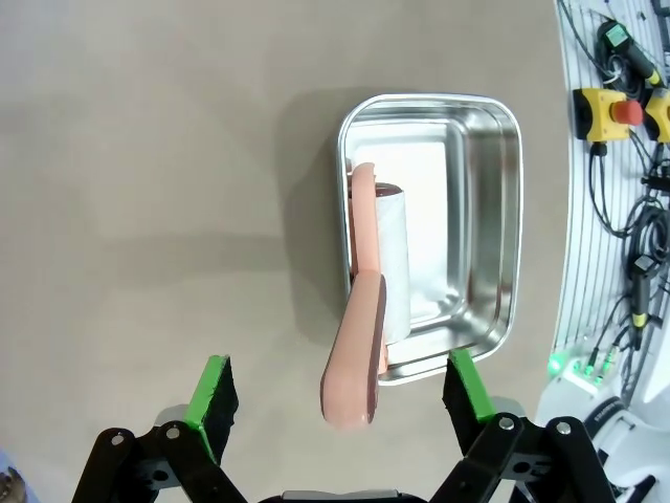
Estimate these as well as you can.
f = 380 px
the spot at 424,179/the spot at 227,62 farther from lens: The spot at 424,179.
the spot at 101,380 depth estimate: 25.0 cm.
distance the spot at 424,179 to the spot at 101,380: 29.6 cm.
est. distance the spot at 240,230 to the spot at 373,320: 13.6 cm.
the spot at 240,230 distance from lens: 25.1 cm.
